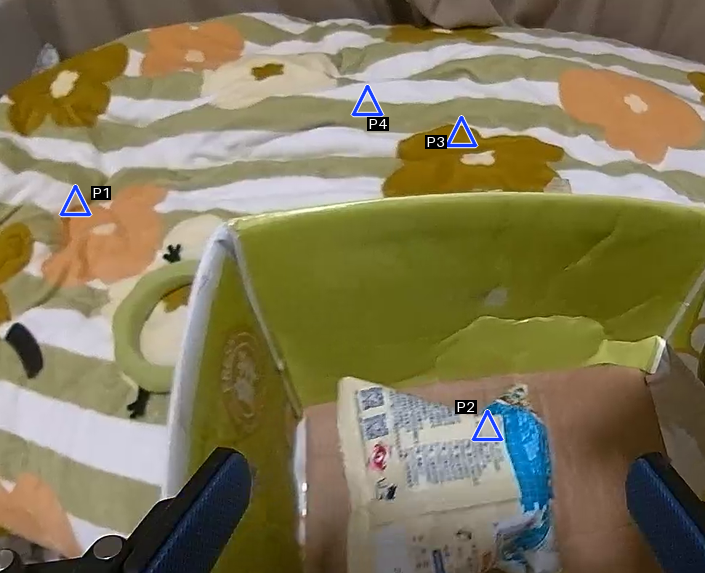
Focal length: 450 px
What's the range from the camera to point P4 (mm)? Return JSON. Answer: {"value_mm": 725}
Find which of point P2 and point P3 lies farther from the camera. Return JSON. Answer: {"value": "point P3"}
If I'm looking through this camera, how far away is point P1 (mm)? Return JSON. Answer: {"value_mm": 692}
